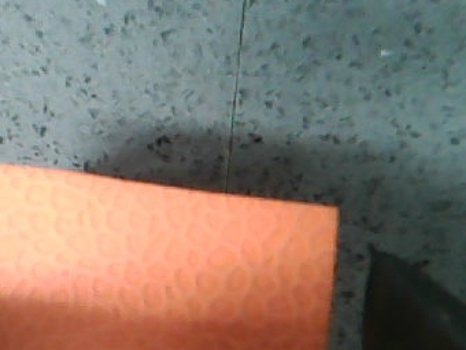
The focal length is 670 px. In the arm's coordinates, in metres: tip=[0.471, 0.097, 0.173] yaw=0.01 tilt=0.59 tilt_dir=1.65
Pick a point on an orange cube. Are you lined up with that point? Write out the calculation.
Orange cube: at (144, 325)
Going straight down, the gripper lands at: (167, 313)
Error right in the picture ≈ -0.004 m
Error up in the picture ≈ -0.001 m
Picture right, in the arm's axes = (cos(yaw), sin(yaw)) = (cos(0.01), sin(0.01)) = (1.000, 0.010)
Picture up, in the arm's axes = (-sin(yaw), cos(yaw)) = (-0.010, 1.000)
Move = error right · picture right + error up · picture up = -0.004 · (1.000, 0.010) + (-0.001) · (-0.010, 1.000) = (-0.004, -0.001) m
Goal = tip + move = (0.471, 0.097) + (-0.004, -0.001) = (0.467, 0.096) m
Distance to move = √((-0.004)² + (-0.001)²) = 0.004 m
Lined up (within 0.02 m)? 0.004 < 0.02, so yes
